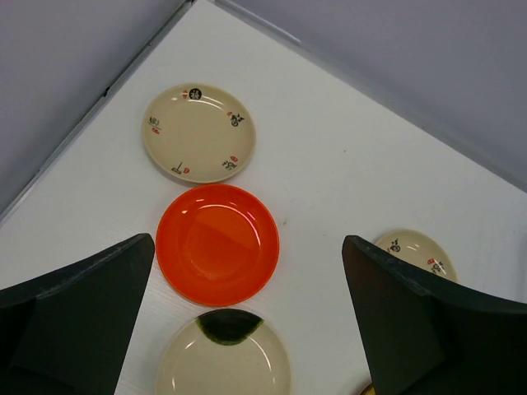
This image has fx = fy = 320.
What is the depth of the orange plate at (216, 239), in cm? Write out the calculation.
Physical span ≈ 15.0 cm
Opposite edges: (217, 184), (217, 305)
Span in pixels = 305 - 184 = 121 px
Depth = focal length * physical span / span in pixels = 320 * 15.0 / 121 = 39.7 cm
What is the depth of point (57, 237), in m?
0.363
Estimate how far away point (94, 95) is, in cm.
44.3
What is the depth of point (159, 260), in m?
0.374
